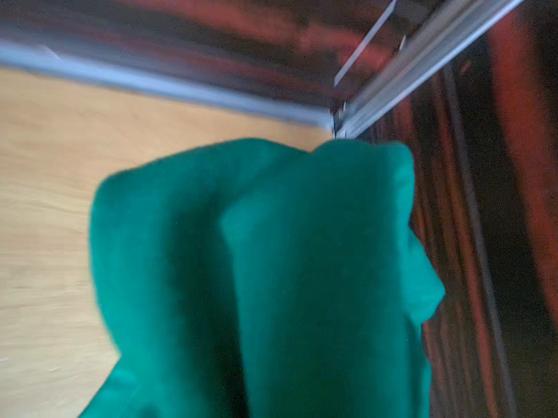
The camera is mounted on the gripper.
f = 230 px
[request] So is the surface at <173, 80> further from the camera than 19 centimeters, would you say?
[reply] Yes
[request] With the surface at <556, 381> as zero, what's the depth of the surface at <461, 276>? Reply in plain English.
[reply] The difference in camera distance, the surface at <461, 276> minus the surface at <556, 381>, is 5.7 centimeters.
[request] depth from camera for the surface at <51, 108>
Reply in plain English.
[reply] The range from the camera to the surface at <51, 108> is 24.0 centimeters.
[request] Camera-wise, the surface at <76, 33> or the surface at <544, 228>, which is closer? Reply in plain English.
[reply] Of the surface at <76, 33> and the surface at <544, 228>, the one in front from the camera's view is the surface at <544, 228>.
